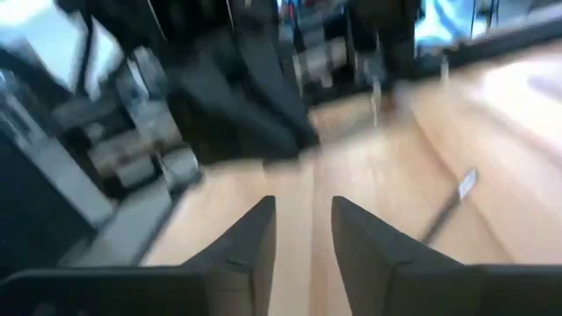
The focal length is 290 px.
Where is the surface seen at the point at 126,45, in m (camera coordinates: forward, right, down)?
(0.197, -0.106, -0.080)

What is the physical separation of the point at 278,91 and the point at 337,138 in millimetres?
283

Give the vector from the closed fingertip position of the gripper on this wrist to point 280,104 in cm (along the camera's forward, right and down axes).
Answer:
(2.0, -1.0, -4.4)

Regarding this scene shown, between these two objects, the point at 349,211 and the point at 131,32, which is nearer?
the point at 349,211

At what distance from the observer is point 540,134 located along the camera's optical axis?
0.895 feet

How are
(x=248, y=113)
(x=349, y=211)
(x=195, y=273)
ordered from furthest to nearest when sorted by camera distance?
1. (x=248, y=113)
2. (x=349, y=211)
3. (x=195, y=273)

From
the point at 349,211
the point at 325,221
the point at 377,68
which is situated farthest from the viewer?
the point at 377,68

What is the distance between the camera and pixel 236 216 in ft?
1.086

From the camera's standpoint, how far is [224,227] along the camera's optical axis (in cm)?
32.1

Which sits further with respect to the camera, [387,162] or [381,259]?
[387,162]

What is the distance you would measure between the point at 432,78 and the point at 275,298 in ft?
1.398

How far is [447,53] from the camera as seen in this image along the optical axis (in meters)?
0.474

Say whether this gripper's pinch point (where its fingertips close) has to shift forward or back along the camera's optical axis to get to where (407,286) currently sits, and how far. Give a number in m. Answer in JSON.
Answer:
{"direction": "back", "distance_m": 0.053}

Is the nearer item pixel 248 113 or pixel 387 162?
pixel 248 113

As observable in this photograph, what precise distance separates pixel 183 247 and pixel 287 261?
0.132m

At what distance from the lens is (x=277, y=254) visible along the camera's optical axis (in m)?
0.259

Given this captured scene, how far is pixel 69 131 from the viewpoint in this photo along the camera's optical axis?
0.475 feet

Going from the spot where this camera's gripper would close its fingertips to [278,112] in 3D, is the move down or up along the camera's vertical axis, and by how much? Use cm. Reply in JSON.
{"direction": "up", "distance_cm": 3.9}

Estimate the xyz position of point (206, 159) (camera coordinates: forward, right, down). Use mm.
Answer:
(157, -40, 0)

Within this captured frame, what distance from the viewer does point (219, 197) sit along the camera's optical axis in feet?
1.248

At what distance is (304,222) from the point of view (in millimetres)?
283

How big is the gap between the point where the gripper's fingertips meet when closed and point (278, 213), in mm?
204

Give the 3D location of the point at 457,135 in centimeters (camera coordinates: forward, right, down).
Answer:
(31.6, 20.1, -2.7)

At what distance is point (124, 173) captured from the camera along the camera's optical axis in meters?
0.164

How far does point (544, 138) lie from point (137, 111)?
0.349 meters

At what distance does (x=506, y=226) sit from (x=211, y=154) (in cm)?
21.7

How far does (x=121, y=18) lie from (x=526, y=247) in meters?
0.312
